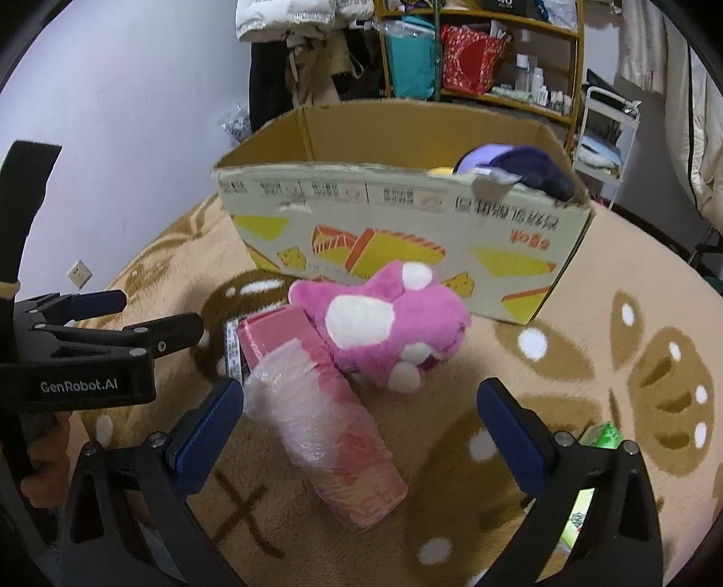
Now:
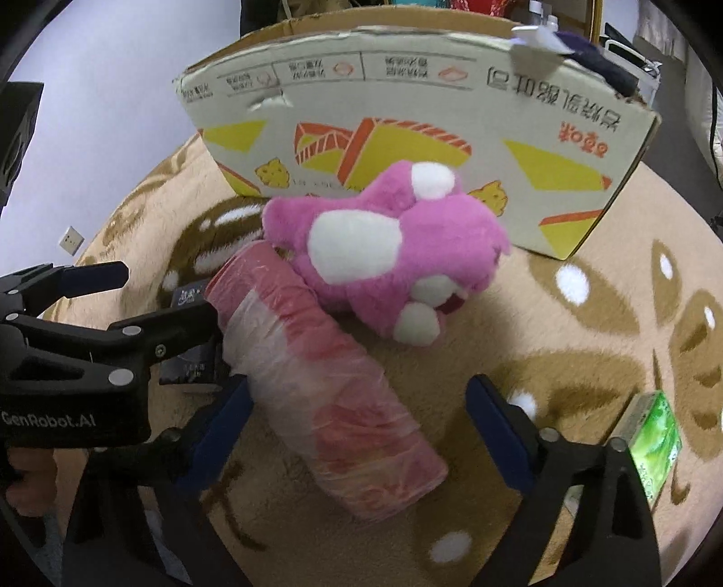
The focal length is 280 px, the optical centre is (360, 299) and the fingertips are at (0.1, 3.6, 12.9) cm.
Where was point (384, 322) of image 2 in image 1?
[381, 375]
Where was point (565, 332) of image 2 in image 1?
[524, 382]
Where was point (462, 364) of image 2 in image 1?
[439, 409]
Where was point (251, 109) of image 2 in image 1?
[279, 210]
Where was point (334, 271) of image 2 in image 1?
[344, 339]
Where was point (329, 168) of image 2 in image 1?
[339, 259]
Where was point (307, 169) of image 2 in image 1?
[321, 258]
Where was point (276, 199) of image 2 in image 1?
[300, 281]
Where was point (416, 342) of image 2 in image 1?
[404, 390]
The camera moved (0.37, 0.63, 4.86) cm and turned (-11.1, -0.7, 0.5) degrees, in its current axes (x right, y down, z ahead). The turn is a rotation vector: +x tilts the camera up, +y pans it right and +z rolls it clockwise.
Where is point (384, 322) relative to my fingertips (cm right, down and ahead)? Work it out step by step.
Same point in image 1: (381, 375)
Lens distortion: small
Without the rotation = (381, 375) rotated by (11.1, 0.7, -0.5) degrees = (384, 319)
Disparity in y = 319 − 322 = -3 px, too small to triangulate
Estimated depth ≈ 11.3 cm
Right of the camera = (x − centre x) × depth ÷ focal length = (384 − 360) × 11.3 ÷ 280 = 1.0 cm
Down from the camera = (y − centre y) × depth ÷ focal length = (322 − 299) × 11.3 ÷ 280 = 0.9 cm
Offset = (right, down, depth) − fingertips = (1.0, 0.9, 11.3) − (0.1, 3.6, 12.9) = (0.9, -2.7, -1.6) cm
Between the fingers? no
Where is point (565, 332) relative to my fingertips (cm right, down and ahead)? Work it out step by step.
Same point in image 1: (524, 382)
Lens distortion: too large to triangulate
Estimated depth ≈ 12.3 cm
Right of the camera ≈ 11.3 cm
Down from the camera ≈ 1.8 cm
Offset = (right, down, depth) − fingertips = (11.3, 1.8, 12.3) − (0.1, 3.6, 12.9) = (11.2, -1.8, -0.6) cm
Between the fingers? no
